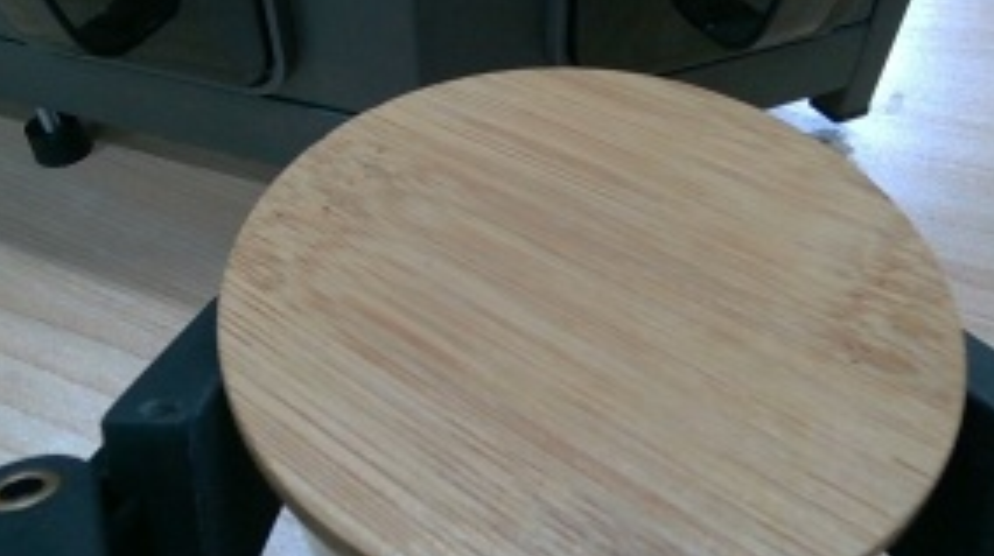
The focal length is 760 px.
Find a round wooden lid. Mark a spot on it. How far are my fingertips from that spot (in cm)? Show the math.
Where the fingertips would meet: pixel (548, 336), depth ≈ 11.2 cm
Round wooden lid: pixel (596, 337), depth ≈ 5.5 cm
Forward = object depth - fingertip depth = 5.5 - 11.2 = -5.7 cm
Right of the fingertips ≈ -0.1 cm
Down from the fingertips ≈ -0.4 cm
Straight-line distance = √(forward² + right² + down²) = √((-5.7)² + (-0.1)² + (-0.4)²) = 5.7 cm
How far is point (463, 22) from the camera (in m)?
0.151
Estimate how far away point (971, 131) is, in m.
0.230
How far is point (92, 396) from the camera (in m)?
0.168
